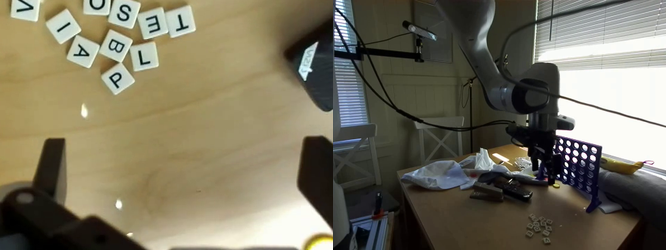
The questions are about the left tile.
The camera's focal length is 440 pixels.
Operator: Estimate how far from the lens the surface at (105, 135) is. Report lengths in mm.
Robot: Somewhere near 342 mm.
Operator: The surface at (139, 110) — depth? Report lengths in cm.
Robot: The depth is 33.7 cm.
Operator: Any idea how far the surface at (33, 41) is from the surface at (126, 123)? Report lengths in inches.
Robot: Around 3.7 in, point to point.
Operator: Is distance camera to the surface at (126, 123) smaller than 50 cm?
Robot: Yes
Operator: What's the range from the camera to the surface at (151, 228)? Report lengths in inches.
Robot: Depth: 15.4 in.
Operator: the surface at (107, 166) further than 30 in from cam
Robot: No
